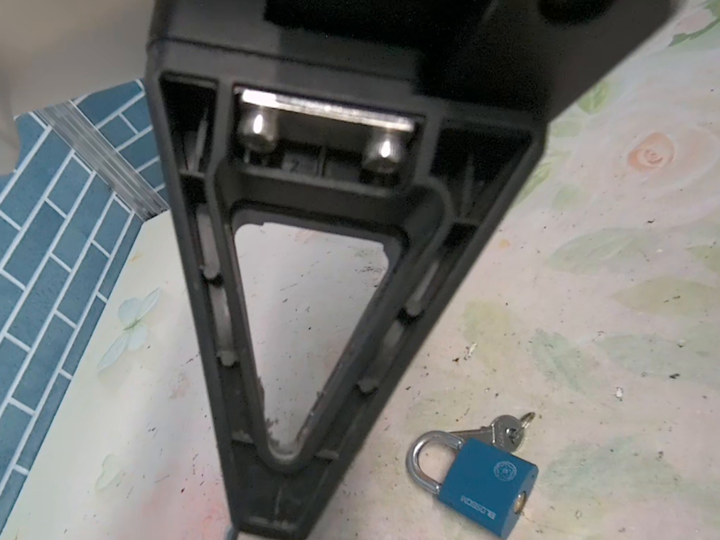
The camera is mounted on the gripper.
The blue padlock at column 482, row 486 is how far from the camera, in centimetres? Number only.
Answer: 24.9
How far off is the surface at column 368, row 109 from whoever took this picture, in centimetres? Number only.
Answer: 8.0
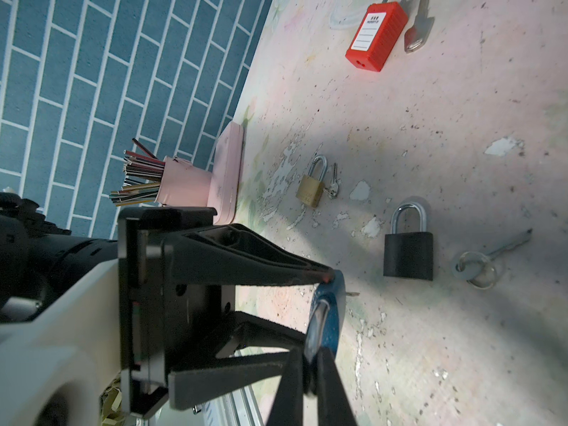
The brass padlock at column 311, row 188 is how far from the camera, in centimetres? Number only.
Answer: 25.8
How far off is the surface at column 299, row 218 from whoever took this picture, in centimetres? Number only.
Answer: 28.0
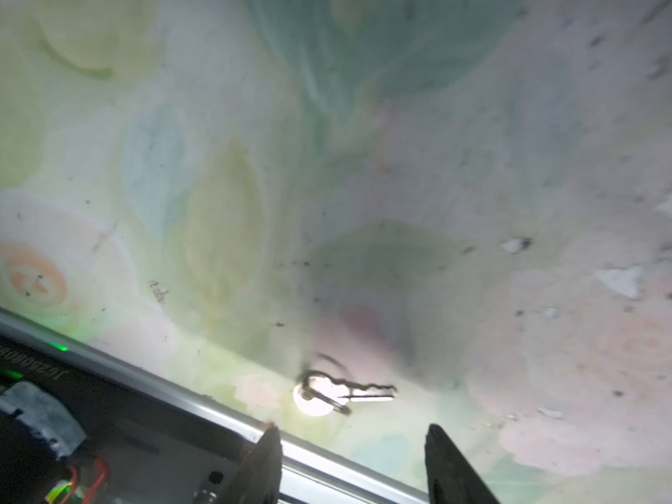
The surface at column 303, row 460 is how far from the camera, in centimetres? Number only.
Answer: 13.0
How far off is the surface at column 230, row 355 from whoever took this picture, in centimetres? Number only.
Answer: 11.1
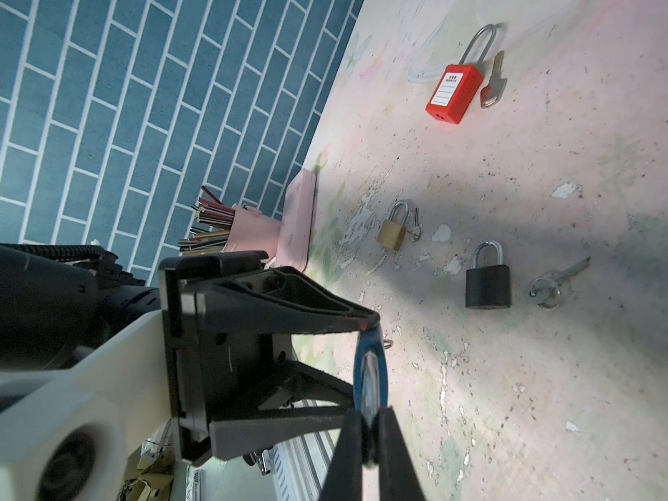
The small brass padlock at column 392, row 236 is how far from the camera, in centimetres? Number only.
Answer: 30.7
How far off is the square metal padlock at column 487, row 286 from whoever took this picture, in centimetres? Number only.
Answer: 19.3
